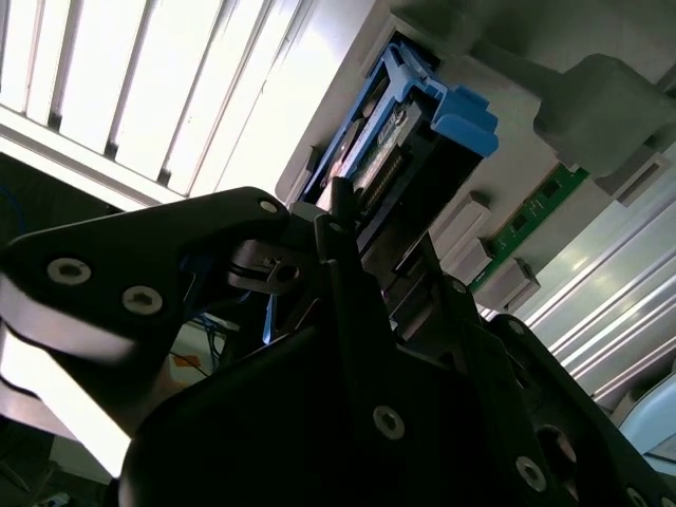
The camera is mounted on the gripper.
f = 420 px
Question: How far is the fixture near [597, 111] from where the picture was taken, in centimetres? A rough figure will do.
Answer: 13

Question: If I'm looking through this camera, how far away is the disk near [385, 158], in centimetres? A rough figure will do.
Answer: 14

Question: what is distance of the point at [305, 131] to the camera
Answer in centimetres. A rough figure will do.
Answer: 27

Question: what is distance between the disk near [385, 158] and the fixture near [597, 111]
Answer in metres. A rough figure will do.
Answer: 0.07

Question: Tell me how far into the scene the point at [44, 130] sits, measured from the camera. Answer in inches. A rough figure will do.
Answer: 11

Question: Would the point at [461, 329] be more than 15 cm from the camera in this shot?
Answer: No.

